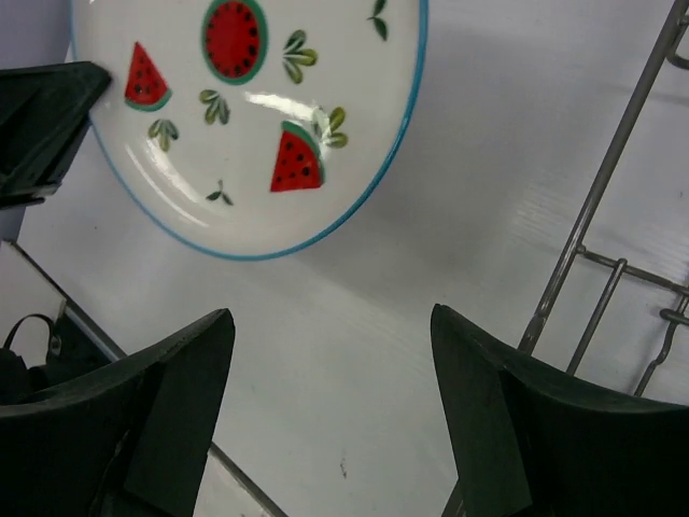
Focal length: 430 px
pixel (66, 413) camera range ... 6.3 cm
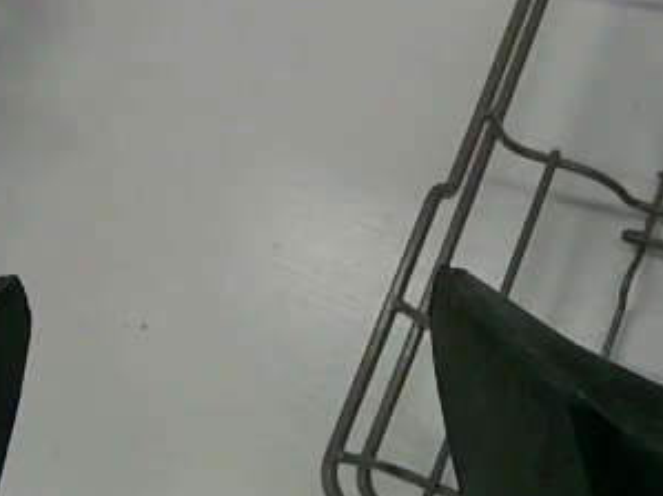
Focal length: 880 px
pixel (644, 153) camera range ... 39.4 cm
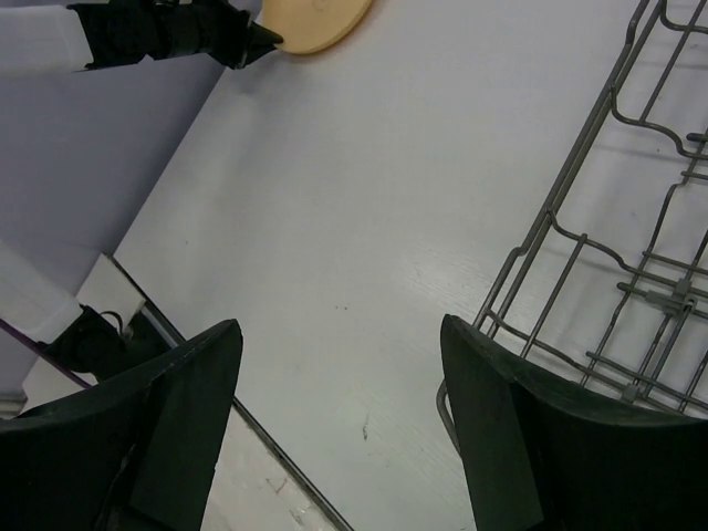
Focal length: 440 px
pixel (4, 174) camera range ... 62.3 cm
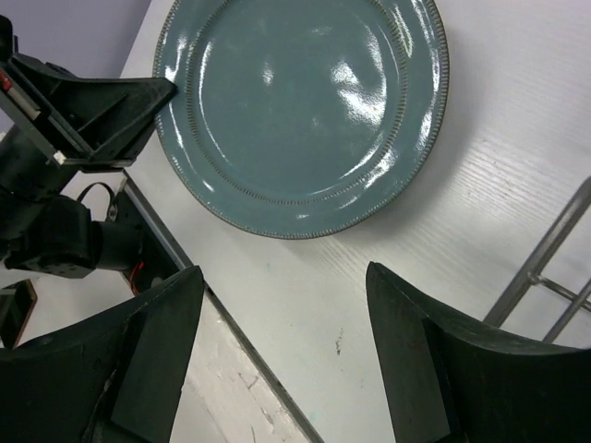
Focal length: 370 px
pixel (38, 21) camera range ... 52.6 cm
